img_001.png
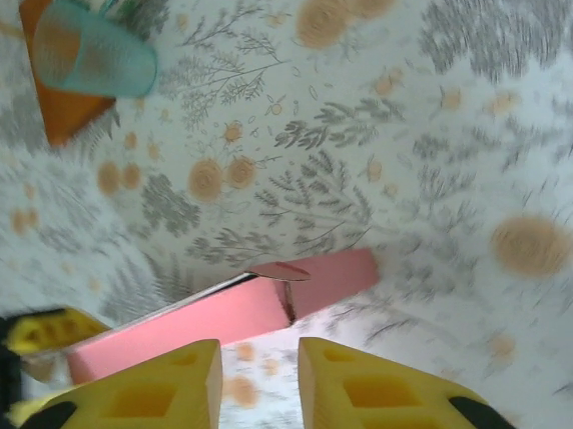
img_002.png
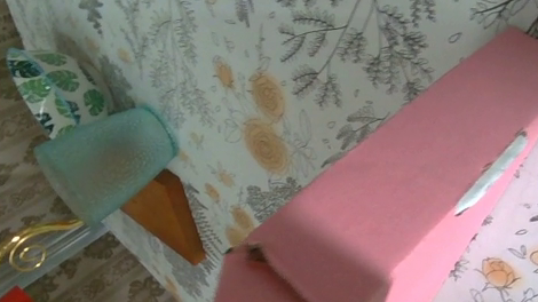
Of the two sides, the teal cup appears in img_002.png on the left.
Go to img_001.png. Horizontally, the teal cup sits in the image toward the left.
